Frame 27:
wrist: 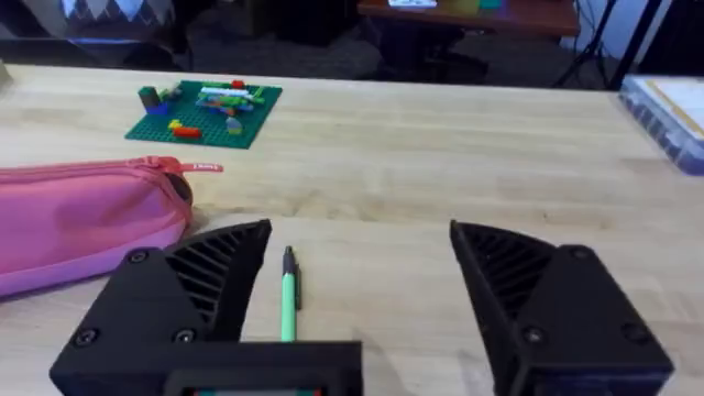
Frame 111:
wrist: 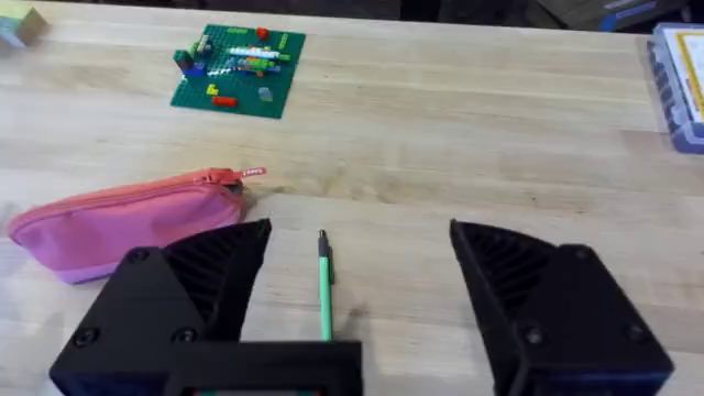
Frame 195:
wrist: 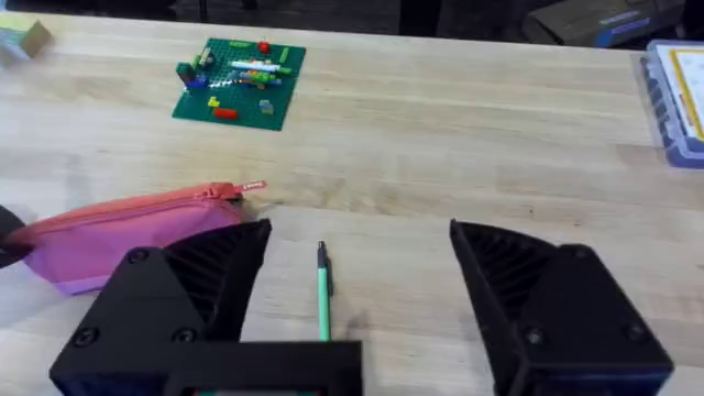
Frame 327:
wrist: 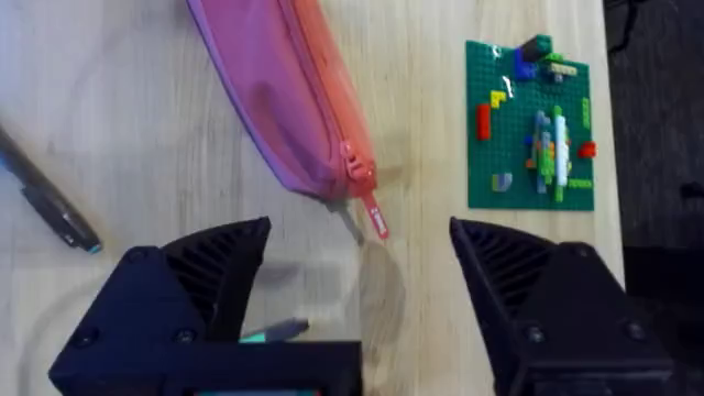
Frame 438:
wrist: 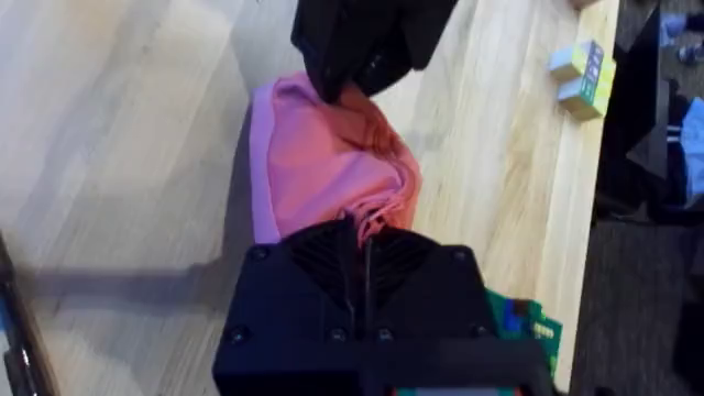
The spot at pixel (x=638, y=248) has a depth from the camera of 2.3 m.
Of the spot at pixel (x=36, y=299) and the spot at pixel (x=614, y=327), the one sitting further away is the spot at pixel (x=614, y=327).
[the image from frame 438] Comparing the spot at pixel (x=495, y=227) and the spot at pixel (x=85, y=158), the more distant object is the spot at pixel (x=495, y=227).
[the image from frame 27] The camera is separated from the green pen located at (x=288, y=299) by 0.3 m.
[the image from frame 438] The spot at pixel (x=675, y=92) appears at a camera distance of 1.3 m.
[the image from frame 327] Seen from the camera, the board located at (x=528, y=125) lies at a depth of 0.4 m.
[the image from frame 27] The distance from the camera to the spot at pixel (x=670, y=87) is 0.5 m.
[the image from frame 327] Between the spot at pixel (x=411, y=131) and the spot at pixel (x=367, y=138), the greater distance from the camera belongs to the spot at pixel (x=411, y=131).
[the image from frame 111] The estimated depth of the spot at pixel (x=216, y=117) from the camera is 0.6 m.
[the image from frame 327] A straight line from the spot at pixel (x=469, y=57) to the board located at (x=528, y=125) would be 0.1 m long.
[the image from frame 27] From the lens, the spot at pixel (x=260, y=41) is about 3.1 m away.
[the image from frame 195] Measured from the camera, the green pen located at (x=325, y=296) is 0.4 m away.
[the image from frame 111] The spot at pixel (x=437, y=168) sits 0.5 m from the camera.
